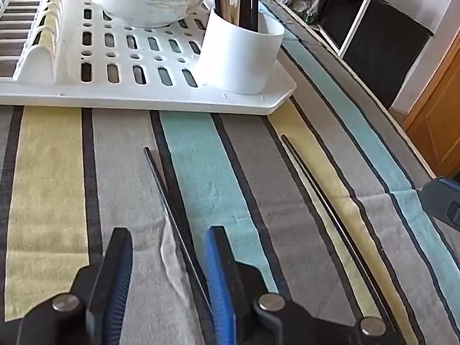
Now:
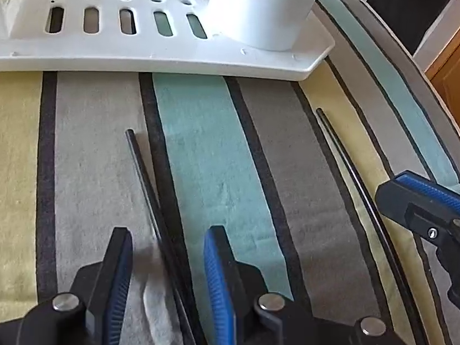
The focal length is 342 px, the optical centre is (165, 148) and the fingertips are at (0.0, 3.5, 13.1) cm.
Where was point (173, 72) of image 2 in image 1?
[174, 110]
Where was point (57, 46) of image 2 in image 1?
[91, 91]
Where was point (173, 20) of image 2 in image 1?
[172, 74]
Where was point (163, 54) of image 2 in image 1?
[166, 97]
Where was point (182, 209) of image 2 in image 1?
[184, 198]
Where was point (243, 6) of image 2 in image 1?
[223, 63]
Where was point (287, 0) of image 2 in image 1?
[256, 57]
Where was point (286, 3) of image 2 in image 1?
[256, 59]
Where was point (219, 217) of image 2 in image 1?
[210, 204]
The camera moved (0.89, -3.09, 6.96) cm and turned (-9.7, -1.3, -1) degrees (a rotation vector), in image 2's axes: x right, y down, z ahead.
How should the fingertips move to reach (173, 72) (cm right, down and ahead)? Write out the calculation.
Same point in image 1: (174, 110)
Lens distortion: small
Corrected for the turn = (174, 110) rotated by (9.7, 1.3, 1) degrees = (183, 50)
Disparity in y = 50 − 72 = -22 px
Pixels from centre = 50 − 148 = -98 px
Depth = (focal length × move down − pixels from centre × move ahead) / disparity = (342 × (-3.09) − (-98) × 6.96) / (-22) = (-1056.78 − (-682.08)) / (-22) = -374.7 / (-22) = 17.0 cm
Right of the camera = (x − centre x) × depth / focal length = (173 − 165) × 17.0 / 342 = 0.4 cm
Down from the camera = (y − centre y) × depth / focal length = (72 − 148) × 17.0 / 342 = -3.8 cm
Offset = (right, down, depth) − fingertips = (0.4, -3.8, 17.0) − (0.0, 3.5, 13.1) = (0.4, -7.3, 3.9) cm
If I closed now, would that point be between the fingertips? no
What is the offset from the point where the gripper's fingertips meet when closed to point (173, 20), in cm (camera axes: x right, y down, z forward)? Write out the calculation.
Same point in image 1: (172, 74)
Lens distortion: small
Corrected for the turn = (172, 74) rotated by (9.7, 1.3, 1) degrees = (182, 11)
Disparity in x = 182 − 173 = 9 px, too small to triangulate
Depth by eye ≈ 21.0 cm
Right of the camera ≈ 0.5 cm
Down from the camera ≈ -8.3 cm
Offset = (right, down, depth) − fingertips = (0.5, -8.3, 21.0) − (0.0, 3.5, 13.1) = (0.5, -11.8, 7.9) cm
If I closed now, would that point be between the fingertips? no
